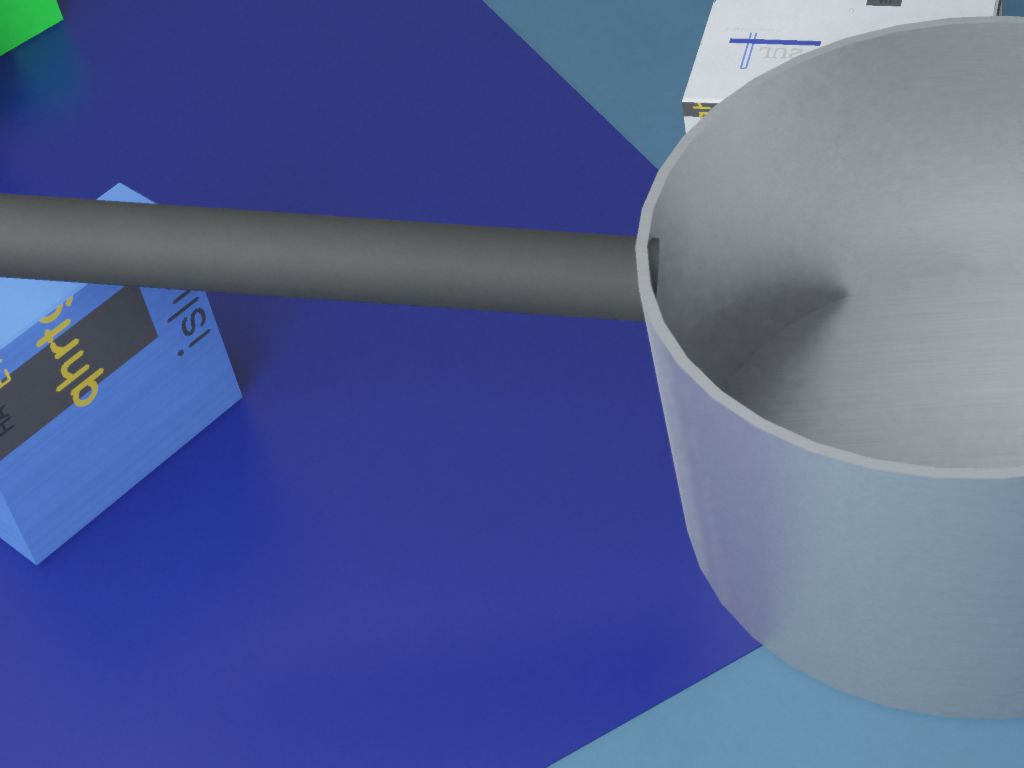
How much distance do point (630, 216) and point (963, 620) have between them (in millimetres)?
227

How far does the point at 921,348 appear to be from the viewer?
0.648 meters

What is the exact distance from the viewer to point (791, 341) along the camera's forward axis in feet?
2.162

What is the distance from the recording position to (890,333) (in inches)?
25.78

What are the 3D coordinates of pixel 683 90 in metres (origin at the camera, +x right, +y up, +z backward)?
(0.059, 0.101, -0.758)

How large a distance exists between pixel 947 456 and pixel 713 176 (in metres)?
0.103

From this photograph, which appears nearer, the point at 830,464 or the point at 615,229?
the point at 830,464

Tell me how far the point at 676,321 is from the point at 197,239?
0.133 m

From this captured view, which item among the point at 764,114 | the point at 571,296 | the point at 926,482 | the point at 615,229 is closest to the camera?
the point at 926,482

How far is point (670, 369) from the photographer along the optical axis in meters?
0.542

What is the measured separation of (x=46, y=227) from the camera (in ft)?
1.853

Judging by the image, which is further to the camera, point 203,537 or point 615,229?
point 615,229

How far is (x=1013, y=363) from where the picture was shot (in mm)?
638

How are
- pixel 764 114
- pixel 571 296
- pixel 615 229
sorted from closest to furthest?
pixel 571 296
pixel 764 114
pixel 615 229

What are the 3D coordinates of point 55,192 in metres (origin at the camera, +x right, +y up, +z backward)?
(-0.160, 0.067, -0.773)

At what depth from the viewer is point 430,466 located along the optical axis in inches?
25.68

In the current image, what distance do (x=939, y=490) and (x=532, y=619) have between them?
148 millimetres

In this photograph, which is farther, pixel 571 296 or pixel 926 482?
pixel 571 296

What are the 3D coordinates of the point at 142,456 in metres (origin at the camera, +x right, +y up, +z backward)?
(-0.111, -0.022, -0.662)

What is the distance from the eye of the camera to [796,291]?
0.657m

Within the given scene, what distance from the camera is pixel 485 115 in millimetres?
765

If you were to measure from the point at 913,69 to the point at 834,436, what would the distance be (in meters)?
0.106

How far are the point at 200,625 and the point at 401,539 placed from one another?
0.062 m
